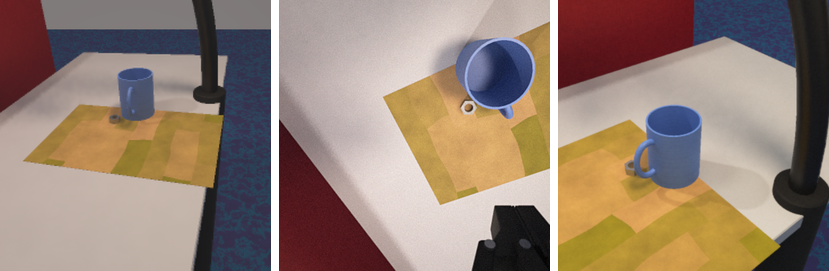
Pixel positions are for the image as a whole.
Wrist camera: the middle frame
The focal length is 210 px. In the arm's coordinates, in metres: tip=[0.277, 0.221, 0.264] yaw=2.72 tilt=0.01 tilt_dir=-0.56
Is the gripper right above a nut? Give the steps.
Nut: at (470, 111)
Spot straight below the gripper: (455, 98)
Offset right in the image: about 0.028 m
Offset up in the image: about -0.023 m
Image right, in the arm's axes = (cos(yaw), sin(yaw)) = (cos(2.72), sin(2.72)) = (-0.912, 0.409)
Image up, in the arm's axes = (-sin(yaw), cos(yaw)) = (-0.409, -0.912)
Move = offset right * image right + offset up * image up = 0.028 * (-0.912, 0.409) + (-0.023) * (-0.409, -0.912) = (-0.016, 0.032) m
Target = tip + move = (0.277, 0.221) + (-0.016, 0.032) = (0.261, 0.253) m
Distance to move = sqrt((-0.016)^2 + 0.032^2) = 0.036 m
Lined up (within 0.02 m)? 0.036 >= 0.02, so no
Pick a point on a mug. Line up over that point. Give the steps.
Mug: at (496, 72)
Spot straight below the gripper: (455, 98)
Offset right in the image: about 0.069 m
Offset up in the image: about 0.047 m
Image right, in the arm's axes = (cos(yaw), sin(yaw)) = (cos(2.72), sin(2.72)) = (-0.912, 0.409)
Image up, in the arm's axes = (-sin(yaw), cos(yaw)) = (-0.409, -0.912)
Move = offset right * image right + offset up * image up = 0.069 * (-0.912, 0.409) + 0.047 * (-0.409, -0.912) = (-0.082, -0.015) m
Target = tip + move = (0.277, 0.221) + (-0.082, -0.015) = (0.195, 0.206) m
Distance to move = sqrt((-0.082)^2 + (-0.015)^2) = 0.083 m
Lined up to begin with (within 0.02 m)? 0.083 >= 0.02, so no
